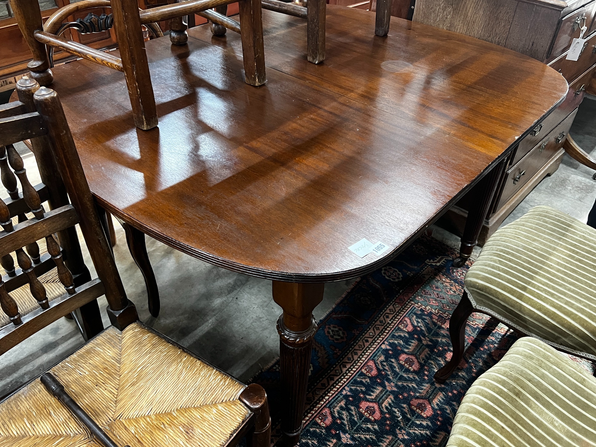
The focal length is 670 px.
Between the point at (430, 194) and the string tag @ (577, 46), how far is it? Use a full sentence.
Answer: The straight-line distance between the string tag @ (577, 46) and the point at (430, 194) is 3 feet.
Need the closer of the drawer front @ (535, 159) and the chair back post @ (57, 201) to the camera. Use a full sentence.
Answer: Looking at the drawer front @ (535, 159) and the chair back post @ (57, 201), the camera sits closer to the chair back post.
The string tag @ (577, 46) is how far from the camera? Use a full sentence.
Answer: The range from the camera to the string tag @ (577, 46) is 6 feet.
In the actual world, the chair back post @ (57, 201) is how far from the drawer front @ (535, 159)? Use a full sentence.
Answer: As the crow flies, the chair back post @ (57, 201) to the drawer front @ (535, 159) is 5 feet.
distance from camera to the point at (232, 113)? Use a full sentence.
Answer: The estimated depth of the point at (232, 113) from the camera is 5 feet.
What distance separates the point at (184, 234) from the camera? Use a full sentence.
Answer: The point at (184, 234) has a depth from the camera of 4 feet.
